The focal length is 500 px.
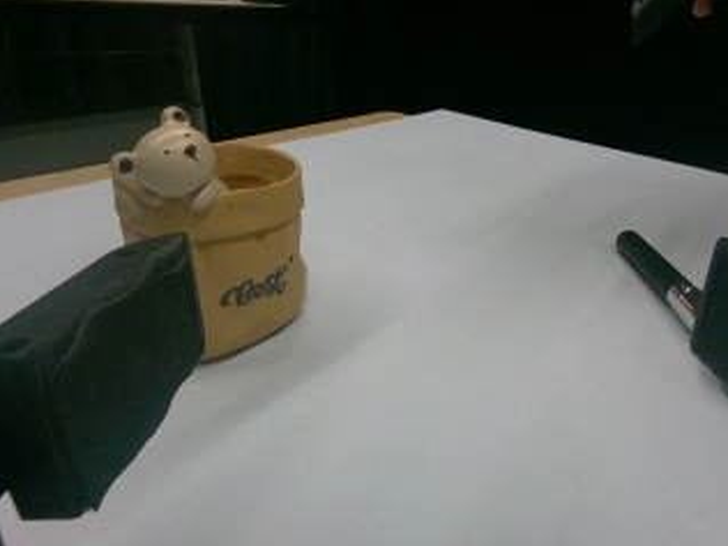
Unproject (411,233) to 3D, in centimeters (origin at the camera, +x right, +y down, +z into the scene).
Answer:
(3.5, -2.8, 35.8)

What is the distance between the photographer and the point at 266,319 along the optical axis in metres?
0.235

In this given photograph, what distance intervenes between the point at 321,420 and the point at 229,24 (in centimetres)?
132.3

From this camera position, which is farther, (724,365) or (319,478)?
(319,478)

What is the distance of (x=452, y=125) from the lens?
663 millimetres

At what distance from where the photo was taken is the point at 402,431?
196mm

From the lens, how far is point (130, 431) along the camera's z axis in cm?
7.1

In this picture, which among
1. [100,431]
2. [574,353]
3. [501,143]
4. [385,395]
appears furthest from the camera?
[501,143]

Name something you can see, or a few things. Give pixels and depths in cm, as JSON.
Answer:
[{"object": "pot", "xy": [229, 254], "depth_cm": 20.9}, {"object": "brush handle", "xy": [648, 266], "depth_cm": 29.7}]

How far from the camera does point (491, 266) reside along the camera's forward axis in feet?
1.051

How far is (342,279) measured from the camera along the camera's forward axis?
0.299 metres

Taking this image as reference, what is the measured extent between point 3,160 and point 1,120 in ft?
0.385

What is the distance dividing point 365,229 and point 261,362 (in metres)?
0.157

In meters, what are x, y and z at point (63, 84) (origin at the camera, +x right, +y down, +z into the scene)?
(-0.915, -0.580, 1.617)

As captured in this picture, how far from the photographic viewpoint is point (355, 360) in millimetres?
234

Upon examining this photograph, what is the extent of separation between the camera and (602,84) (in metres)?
0.917

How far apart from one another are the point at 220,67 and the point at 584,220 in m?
2.147

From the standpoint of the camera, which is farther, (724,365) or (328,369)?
(328,369)
